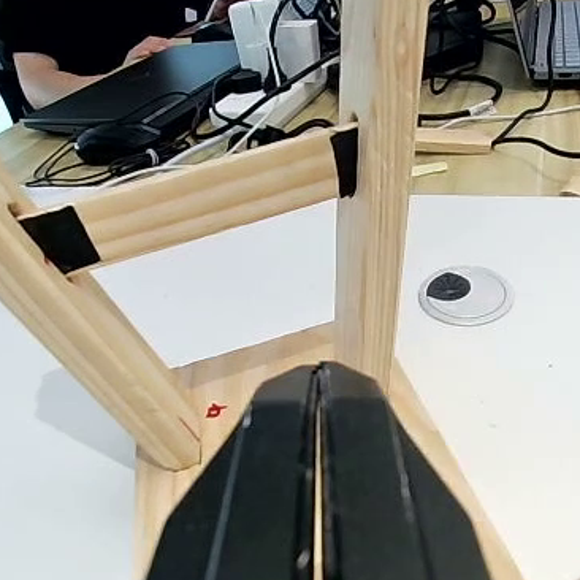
Prompt: How long is the crossbar at pixel <209, 194>? I need it in inches. Leave out the unit. Answer can't see it if you can't see it.
Response: 4

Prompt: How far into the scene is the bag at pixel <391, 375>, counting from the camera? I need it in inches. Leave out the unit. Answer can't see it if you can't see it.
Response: can't see it

